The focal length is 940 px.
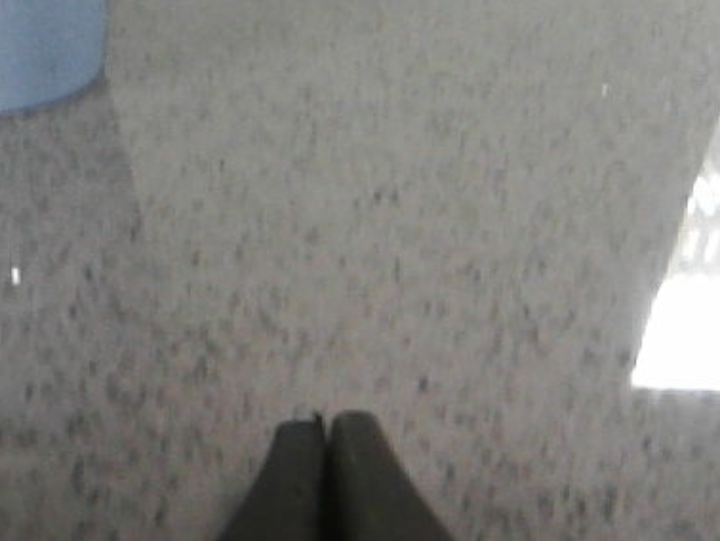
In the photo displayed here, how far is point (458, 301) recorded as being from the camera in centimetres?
21.3

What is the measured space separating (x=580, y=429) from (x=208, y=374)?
74mm

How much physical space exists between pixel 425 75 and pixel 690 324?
0.121m

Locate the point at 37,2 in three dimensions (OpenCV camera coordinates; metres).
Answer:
(-0.084, -0.069, 0.239)

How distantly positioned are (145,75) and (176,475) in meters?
0.148

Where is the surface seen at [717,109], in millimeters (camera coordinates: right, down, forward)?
(111, -50, 298)

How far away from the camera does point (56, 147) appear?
0.243 m

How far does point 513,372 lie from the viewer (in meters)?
0.198

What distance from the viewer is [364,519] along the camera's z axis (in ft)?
0.301

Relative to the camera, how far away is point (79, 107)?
25.8 centimetres

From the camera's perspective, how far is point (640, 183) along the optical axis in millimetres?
260

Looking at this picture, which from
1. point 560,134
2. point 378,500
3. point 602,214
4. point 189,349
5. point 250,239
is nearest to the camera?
point 378,500

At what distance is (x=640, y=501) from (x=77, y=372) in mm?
109

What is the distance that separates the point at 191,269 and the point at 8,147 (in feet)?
0.225

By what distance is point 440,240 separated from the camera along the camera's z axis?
230mm

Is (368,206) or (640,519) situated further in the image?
(368,206)

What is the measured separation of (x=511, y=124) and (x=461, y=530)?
14.4cm

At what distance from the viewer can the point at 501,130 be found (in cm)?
27.5

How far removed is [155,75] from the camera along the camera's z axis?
0.913ft

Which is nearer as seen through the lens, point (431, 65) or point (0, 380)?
point (0, 380)

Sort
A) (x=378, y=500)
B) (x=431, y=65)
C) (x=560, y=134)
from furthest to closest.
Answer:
(x=431, y=65), (x=560, y=134), (x=378, y=500)

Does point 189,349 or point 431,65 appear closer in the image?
point 189,349

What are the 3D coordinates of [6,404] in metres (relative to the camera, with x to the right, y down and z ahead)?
(-0.067, 0.025, 0.176)
